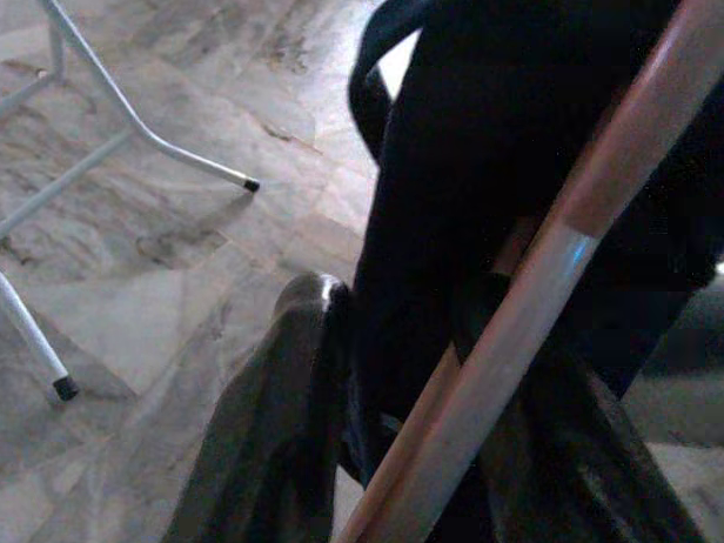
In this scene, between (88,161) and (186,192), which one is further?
(186,192)

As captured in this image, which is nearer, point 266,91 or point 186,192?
point 186,192

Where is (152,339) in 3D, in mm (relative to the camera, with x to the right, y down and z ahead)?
(-355, 115, 809)

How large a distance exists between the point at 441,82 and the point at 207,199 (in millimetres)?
961

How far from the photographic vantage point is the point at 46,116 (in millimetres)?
1041

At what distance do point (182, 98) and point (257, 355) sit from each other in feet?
3.984

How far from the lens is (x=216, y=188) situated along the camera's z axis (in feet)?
3.260

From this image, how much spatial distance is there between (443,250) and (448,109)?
28 mm

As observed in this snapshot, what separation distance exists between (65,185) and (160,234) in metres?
0.178

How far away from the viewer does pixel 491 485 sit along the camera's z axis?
0.213 feet

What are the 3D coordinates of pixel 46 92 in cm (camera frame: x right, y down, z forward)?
(-71.1, -40.4, 107.9)

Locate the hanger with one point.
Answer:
[543, 285]

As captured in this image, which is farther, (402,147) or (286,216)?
(286,216)

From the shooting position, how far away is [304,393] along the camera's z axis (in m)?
0.061

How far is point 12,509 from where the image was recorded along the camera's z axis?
0.655m

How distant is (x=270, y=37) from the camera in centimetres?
131.7

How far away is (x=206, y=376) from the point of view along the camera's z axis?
78.7 centimetres

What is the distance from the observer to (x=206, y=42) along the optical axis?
49.81 inches
